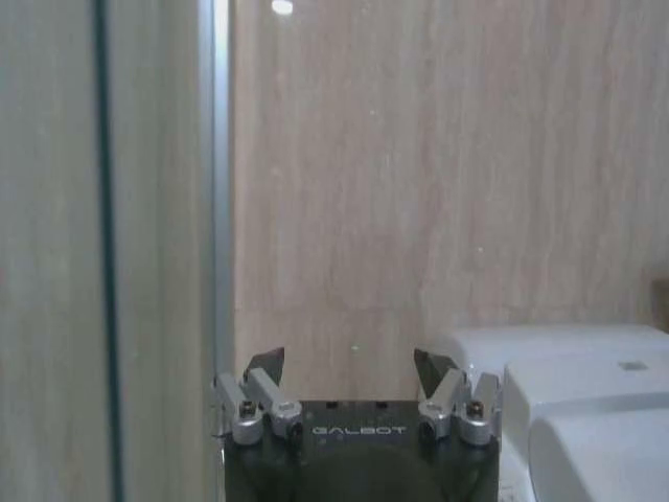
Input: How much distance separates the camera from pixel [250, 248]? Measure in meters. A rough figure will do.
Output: 0.61 metres
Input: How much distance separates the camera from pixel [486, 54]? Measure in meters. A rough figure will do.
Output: 0.64 metres
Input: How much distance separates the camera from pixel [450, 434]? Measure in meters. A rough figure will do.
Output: 0.13 metres
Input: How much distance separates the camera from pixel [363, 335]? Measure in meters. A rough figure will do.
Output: 0.66 metres
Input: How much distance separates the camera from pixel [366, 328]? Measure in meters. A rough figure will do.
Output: 0.66 metres
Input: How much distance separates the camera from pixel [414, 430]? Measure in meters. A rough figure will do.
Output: 0.13 metres
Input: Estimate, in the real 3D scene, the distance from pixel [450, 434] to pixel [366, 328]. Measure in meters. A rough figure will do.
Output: 0.53 metres
